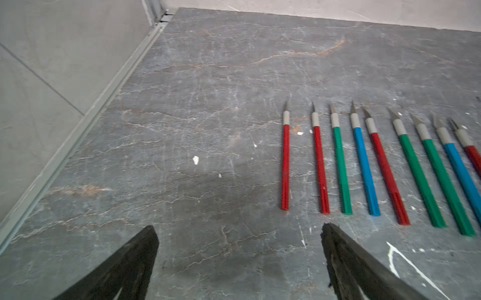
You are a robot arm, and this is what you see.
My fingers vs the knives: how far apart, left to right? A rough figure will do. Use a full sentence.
Compared with the fingertips, the knives sit off to the side by 132 millimetres right.
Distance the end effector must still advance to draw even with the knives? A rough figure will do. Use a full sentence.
The approach depth from the fingertips to the knives is about 83 millimetres.
